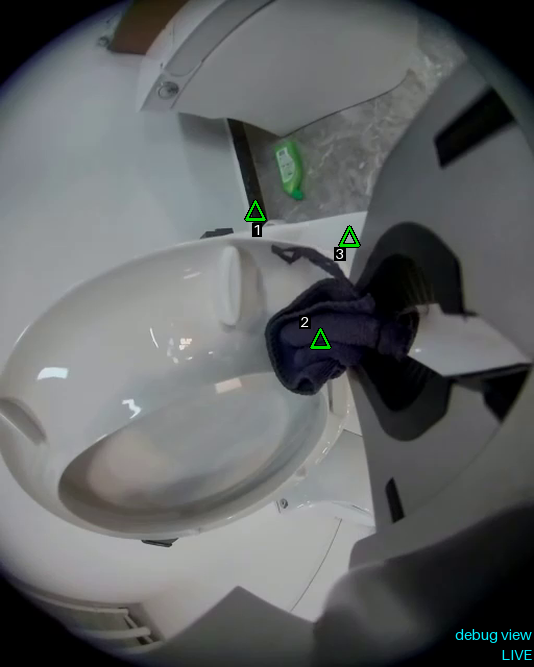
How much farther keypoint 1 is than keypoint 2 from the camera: 45.7 centimetres.
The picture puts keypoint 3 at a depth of 14.4 centimetres.
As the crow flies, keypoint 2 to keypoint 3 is 13.0 centimetres.
